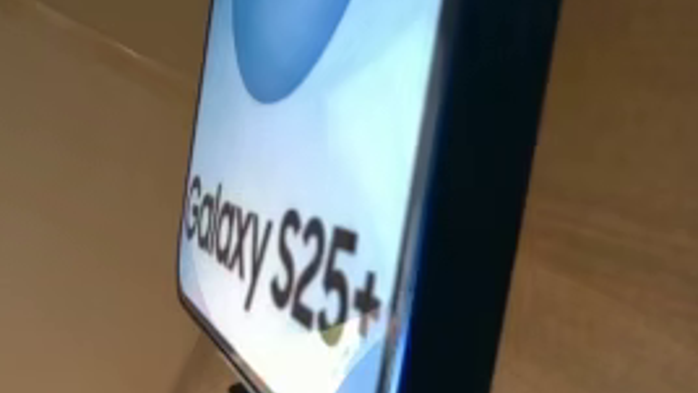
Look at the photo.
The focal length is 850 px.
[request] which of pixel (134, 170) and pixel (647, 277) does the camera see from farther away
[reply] pixel (134, 170)
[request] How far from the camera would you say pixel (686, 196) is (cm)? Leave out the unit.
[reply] 39
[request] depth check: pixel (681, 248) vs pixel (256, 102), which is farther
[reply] pixel (681, 248)
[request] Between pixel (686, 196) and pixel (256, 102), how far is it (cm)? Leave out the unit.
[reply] 34
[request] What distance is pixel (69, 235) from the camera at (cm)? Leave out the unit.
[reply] 89
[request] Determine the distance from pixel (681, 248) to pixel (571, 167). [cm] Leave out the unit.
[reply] 11
